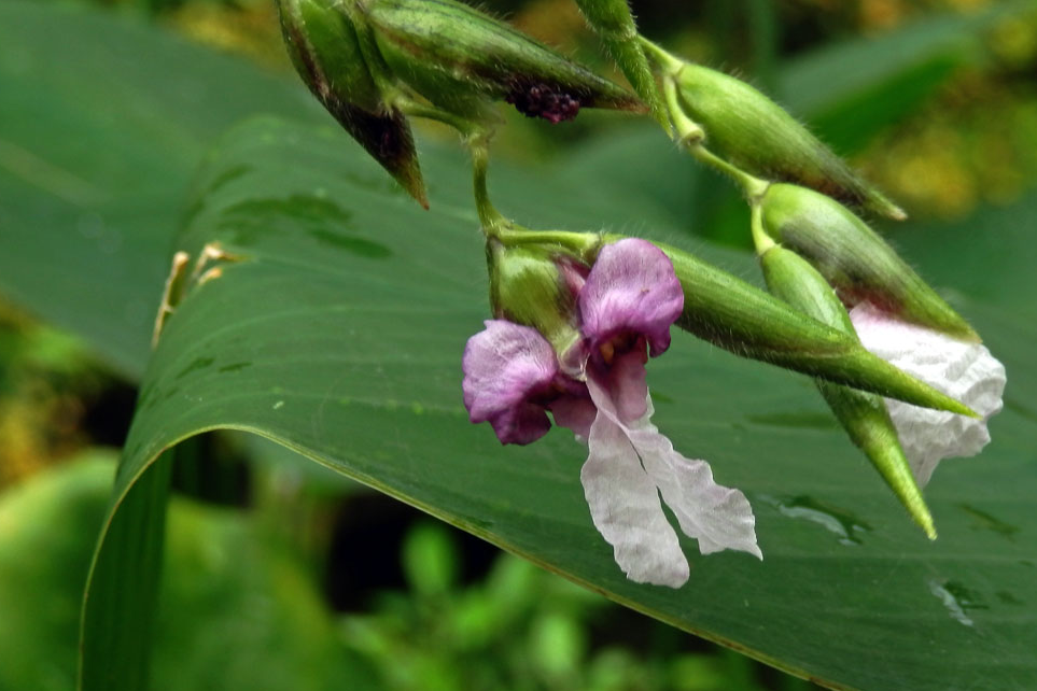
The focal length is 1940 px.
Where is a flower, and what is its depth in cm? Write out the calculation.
Location: (611, 413)
Endpoints: (563, 266), (688, 576)
Size in pixels = √((688 - 563)² + (576 - 266)²) = 334 px
Real size ≈ 1.8 cm
Depth = focal length × real size / size in pixels = 1940 × 1.8 / 334 = 10.5 cm
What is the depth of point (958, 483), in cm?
13.0
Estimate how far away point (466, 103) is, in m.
0.109
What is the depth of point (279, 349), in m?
0.116
